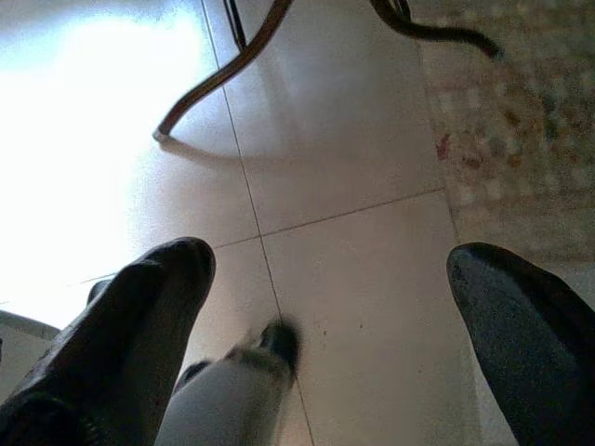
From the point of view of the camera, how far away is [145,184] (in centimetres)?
64.2

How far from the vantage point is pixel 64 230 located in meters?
0.637

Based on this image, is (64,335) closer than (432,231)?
Yes

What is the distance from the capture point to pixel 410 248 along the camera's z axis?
2.113 feet

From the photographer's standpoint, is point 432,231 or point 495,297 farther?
point 432,231

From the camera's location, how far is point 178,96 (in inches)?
25.76

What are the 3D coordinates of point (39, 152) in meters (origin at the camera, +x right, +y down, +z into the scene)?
(-0.455, -0.119, 0.651)

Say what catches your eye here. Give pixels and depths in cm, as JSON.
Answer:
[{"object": "pale tiled floor", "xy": [353, 242], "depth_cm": 64.2}]

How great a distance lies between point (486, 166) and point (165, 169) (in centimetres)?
56.6

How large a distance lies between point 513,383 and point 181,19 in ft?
2.472

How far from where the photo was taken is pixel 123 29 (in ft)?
2.194

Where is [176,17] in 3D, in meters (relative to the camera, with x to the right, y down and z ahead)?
(-0.220, -0.366, 0.666)

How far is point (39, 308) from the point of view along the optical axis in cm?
62.4

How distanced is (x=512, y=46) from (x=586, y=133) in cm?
20.4

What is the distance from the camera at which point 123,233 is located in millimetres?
635

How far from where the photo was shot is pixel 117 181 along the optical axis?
2.110ft

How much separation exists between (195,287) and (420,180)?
0.620 meters
